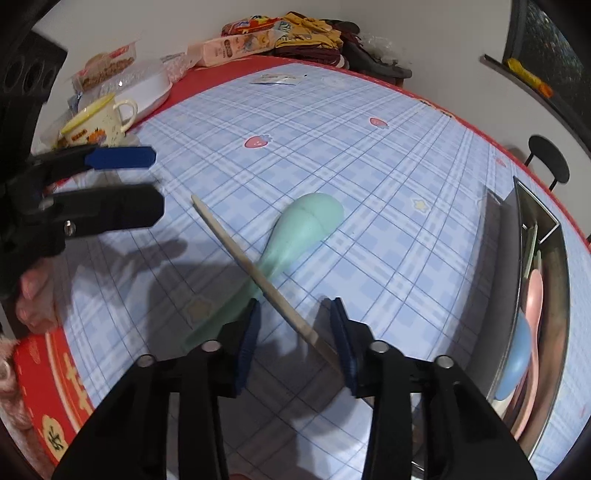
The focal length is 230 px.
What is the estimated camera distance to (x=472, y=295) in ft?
0.424

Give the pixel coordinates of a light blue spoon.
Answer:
(517, 358)

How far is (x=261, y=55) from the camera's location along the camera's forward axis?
54.1 centimetres

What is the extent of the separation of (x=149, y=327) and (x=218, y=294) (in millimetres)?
55

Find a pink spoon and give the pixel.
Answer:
(534,299)

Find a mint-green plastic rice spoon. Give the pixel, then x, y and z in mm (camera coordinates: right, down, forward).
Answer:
(296, 233), at (1, -8, 147)

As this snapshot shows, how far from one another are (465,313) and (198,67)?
784 mm

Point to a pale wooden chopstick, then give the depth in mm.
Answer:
(259, 273), 138 mm

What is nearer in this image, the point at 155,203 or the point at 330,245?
the point at 155,203

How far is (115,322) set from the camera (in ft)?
0.393

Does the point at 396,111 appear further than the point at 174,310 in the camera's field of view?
Yes

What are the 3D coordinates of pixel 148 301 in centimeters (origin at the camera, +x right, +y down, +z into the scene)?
(-10.1, 3.9, 13.0)

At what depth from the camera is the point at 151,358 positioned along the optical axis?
0.062m

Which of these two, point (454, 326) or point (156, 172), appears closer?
point (454, 326)

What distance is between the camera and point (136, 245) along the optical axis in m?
0.154

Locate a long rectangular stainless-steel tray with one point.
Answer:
[508, 261]

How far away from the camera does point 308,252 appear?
0.494ft

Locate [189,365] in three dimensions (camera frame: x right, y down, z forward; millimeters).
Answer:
(-35, 40, 63)

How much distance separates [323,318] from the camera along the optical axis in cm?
12.7

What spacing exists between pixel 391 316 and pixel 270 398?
0.283 ft

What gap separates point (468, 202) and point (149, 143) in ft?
1.284

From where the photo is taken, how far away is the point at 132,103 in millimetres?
210
